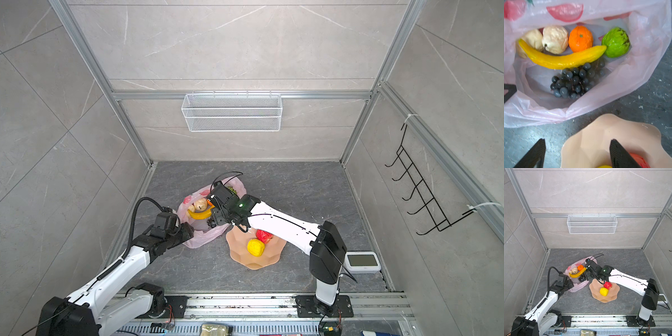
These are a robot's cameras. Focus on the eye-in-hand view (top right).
Does the tangerine near (580,38) surpass 10 centimetres in width?
no
Camera-to-peach plate near (633,136) range (cm)? Roughly is fine. Say it as you would aloud.
twenty-three centimetres
Estimate the distance from the camera to the banana near (562,59). Measure in cm. Roughly is fine. Say it as you would aloud.
twenty-five centimetres
need distance the green fruit near (616,42) to the banana near (562,59)
Measure in cm. Roughly is fine. Say it as you would aloud.
thirteen centimetres
